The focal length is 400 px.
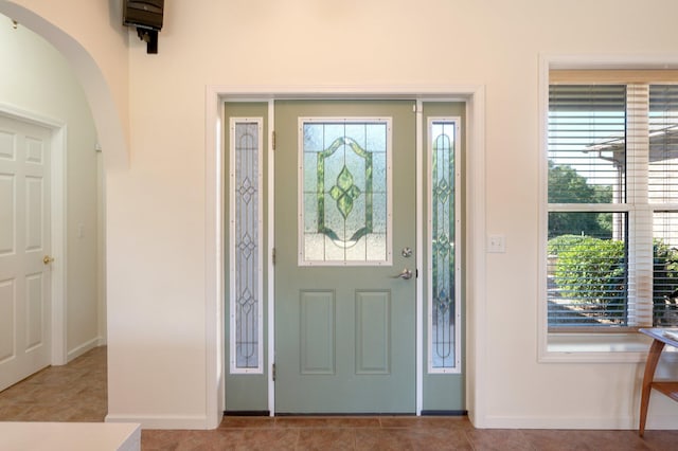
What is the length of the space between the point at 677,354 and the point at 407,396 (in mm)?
1647

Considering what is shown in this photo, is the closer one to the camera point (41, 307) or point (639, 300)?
point (639, 300)

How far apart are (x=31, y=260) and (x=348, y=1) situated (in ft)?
10.0

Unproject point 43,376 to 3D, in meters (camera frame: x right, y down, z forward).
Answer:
(-2.32, 1.19, 3.12)

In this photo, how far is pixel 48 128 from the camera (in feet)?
10.7

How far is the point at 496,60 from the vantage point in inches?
92.7

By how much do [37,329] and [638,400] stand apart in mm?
4313

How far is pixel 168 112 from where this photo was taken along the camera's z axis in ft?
7.73

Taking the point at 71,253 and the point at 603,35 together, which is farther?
the point at 71,253

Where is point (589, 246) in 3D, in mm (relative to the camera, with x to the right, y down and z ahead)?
(1560, 129, 2473)

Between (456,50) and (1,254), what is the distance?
11.3ft

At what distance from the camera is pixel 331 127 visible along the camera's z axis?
2480mm

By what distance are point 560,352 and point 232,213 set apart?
2.17 meters

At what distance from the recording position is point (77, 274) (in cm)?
352

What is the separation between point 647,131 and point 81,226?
4.40 meters

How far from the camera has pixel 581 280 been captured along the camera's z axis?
2482 millimetres

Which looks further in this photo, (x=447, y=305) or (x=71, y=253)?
(x=71, y=253)

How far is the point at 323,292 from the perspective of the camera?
8.20ft

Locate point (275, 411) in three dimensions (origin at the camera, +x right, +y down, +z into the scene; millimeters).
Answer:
(-397, 1172, 2502)

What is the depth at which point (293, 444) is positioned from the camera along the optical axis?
222 centimetres

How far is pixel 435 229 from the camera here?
2492 mm
